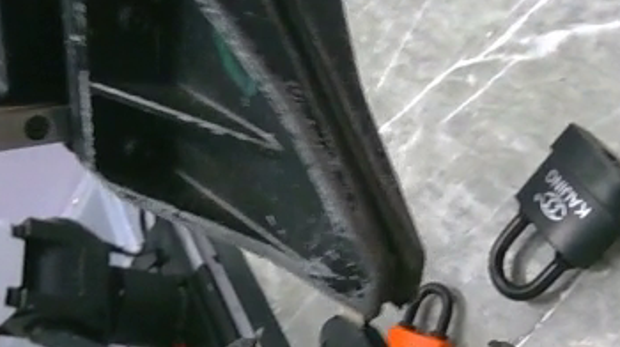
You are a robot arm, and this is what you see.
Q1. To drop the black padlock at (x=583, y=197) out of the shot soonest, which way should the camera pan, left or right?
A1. left

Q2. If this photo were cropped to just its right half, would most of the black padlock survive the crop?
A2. yes

